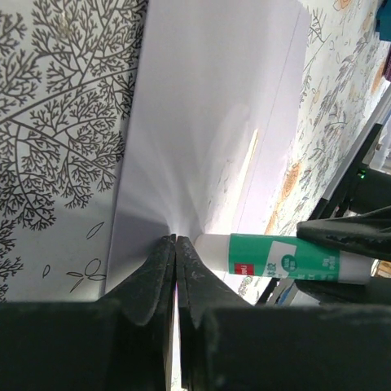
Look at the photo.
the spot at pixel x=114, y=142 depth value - 4.1 in
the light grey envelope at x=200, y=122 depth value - 5.5 in
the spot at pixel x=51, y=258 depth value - 4.0 in
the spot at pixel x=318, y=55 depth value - 8.7 in
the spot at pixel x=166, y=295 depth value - 3.4 in
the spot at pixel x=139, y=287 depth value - 3.4 in
